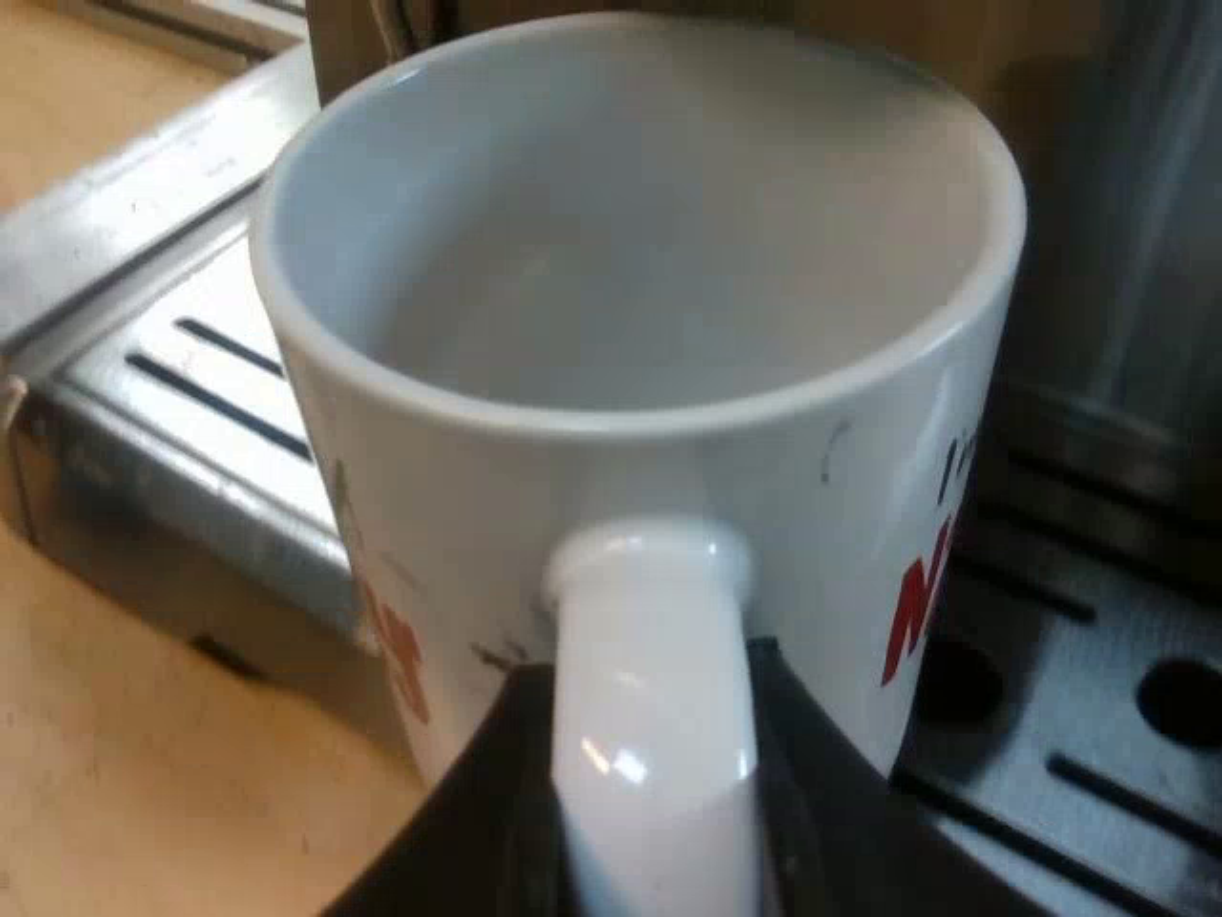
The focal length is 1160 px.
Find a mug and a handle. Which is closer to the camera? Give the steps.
Mug: pixel (634, 295), depth ≈ 17.9 cm
Handle: pixel (655, 730), depth ≈ 9.0 cm
Compare the depths: 9.0 < 17.9
Answer: handle
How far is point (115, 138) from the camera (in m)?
0.473
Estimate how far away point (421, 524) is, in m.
0.115
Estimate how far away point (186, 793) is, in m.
0.265
